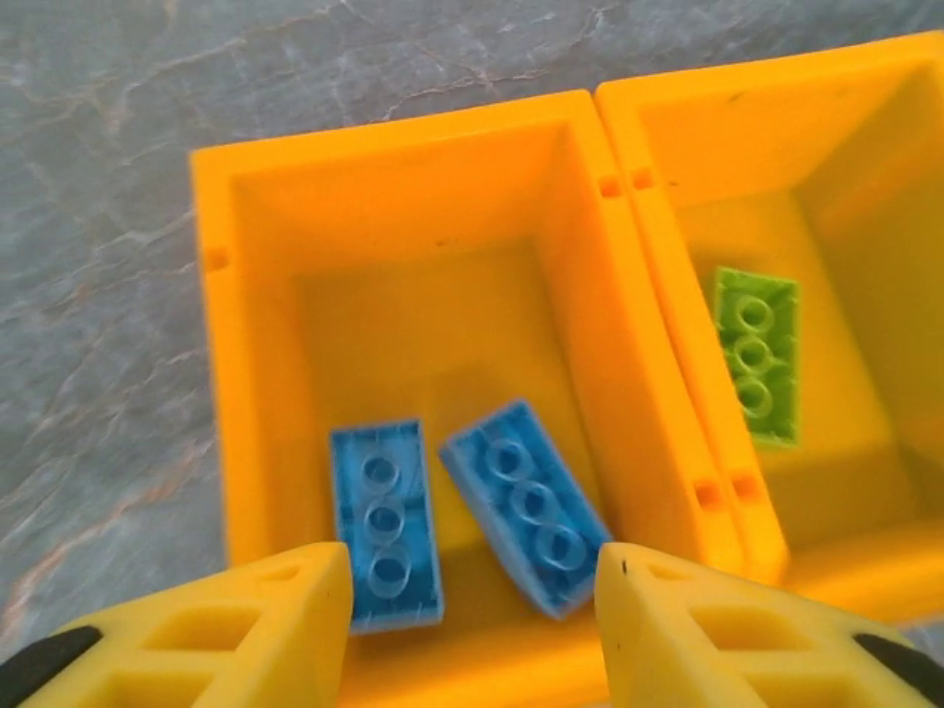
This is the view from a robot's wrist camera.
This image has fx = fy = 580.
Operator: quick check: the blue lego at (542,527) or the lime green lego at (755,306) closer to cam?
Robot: the blue lego
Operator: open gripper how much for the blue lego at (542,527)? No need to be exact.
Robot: 3 cm
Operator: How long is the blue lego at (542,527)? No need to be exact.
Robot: 6 cm
